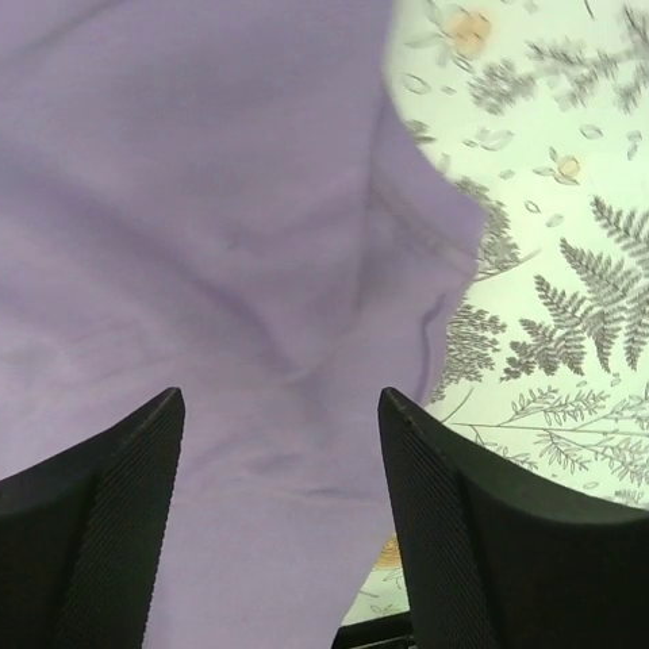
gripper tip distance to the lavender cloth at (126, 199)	10.7 centimeters.
